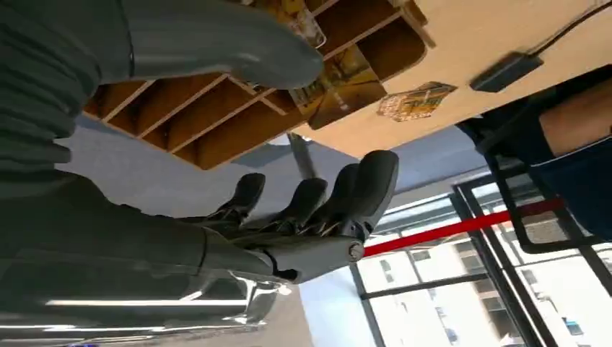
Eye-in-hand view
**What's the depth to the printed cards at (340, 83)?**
I'd estimate 231 millimeters.

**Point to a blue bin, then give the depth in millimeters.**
This photo doesn't show any blue bin.

